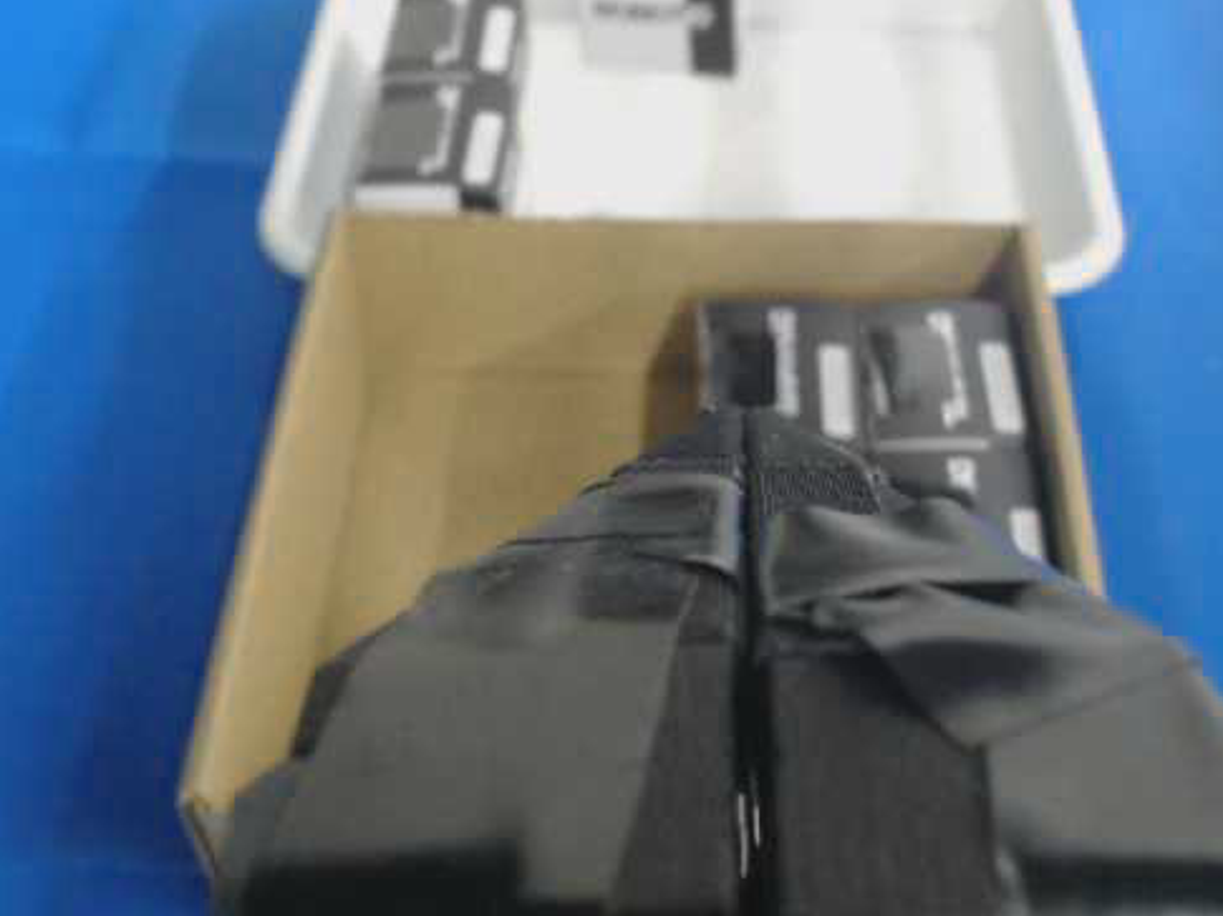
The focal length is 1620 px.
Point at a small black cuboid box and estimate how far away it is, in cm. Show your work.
Pixel: (442, 135)
Endpoints: (379, 91), (518, 102)
Span in pixels = √((518 − 379)² + (102 − 91)²) = 139 px
Real span ≈ 4.7 cm
Depth = focal length × real span ÷ span in pixels = 1620 × 4.7 ÷ 139 = 54.8 cm
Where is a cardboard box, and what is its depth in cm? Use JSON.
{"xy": [482, 362], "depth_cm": 53.8}
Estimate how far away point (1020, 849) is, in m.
0.081
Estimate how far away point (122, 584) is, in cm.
47.7
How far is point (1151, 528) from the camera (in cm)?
51.8
